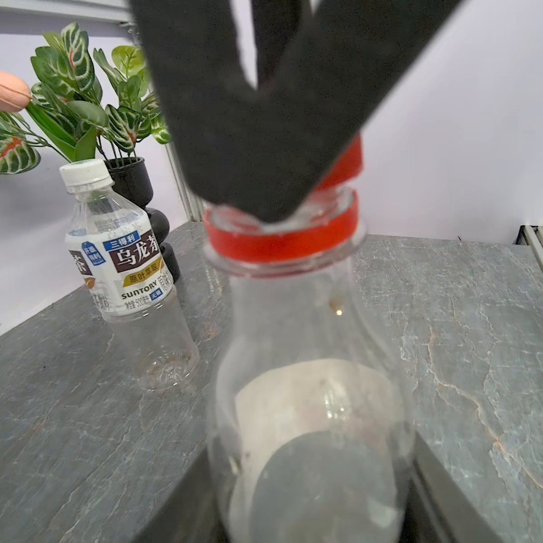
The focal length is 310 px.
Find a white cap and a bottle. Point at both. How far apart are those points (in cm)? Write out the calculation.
White cap: at (85, 176), depth ≈ 22.6 cm
Bottle: at (112, 245), depth ≈ 23.6 cm
Difference in the image plane ≈ 5.0 cm
Depth difference = 23.6 - 22.6 = 1.0 cm
Distance = sqrt(difference in the image plane^2 + depth difference^2) = sqrt(5.0^2 + 1.0^2) = 5.1 cm
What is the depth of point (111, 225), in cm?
23.7
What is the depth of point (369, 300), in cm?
41.0
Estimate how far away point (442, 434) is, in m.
0.253
